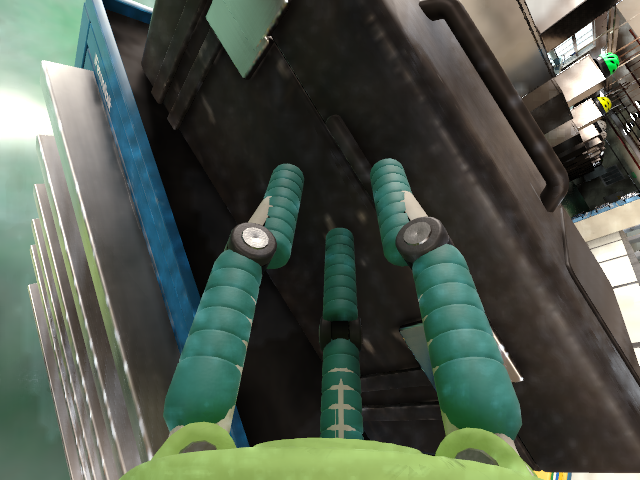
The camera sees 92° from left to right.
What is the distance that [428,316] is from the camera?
0.230ft

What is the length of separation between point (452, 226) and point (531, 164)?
15.8 centimetres

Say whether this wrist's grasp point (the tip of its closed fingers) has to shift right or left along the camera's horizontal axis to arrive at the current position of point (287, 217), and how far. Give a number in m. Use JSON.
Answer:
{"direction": "left", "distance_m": 0.018}

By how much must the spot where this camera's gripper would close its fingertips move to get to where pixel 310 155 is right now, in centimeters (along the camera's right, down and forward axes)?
(-1.3, -4.0, 5.6)

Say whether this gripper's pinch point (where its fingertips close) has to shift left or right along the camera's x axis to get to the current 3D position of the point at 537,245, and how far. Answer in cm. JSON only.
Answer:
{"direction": "right", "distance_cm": 9.5}

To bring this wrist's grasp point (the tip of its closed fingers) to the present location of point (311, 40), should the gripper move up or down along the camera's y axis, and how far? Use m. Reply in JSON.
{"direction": "up", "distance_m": 0.093}

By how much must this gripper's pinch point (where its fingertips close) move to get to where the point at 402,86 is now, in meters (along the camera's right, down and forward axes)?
(0.031, -0.061, 0.015)

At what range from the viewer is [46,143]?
0.30 metres

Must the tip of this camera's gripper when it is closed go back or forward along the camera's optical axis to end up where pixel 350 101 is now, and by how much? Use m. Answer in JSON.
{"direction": "forward", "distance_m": 0.031}

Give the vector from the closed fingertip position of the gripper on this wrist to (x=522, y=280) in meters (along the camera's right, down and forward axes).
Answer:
(0.087, 0.030, 0.015)

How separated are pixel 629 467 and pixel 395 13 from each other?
0.794 ft

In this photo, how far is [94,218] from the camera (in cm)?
22.0

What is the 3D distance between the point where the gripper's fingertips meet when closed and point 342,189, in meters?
0.06

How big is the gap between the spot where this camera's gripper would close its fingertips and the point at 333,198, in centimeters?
5.9

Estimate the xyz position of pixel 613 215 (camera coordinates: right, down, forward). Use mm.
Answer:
(3430, -286, 3599)

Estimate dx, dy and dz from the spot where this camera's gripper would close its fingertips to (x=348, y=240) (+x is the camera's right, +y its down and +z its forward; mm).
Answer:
(6, 11, 15)

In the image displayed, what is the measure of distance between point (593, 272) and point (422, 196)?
158mm

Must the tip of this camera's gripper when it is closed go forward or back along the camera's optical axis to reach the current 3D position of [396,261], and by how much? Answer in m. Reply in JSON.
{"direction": "back", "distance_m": 0.034}

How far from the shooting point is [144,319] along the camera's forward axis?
21.5 centimetres

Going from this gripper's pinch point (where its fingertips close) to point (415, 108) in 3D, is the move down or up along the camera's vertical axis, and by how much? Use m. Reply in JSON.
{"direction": "up", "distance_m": 0.051}
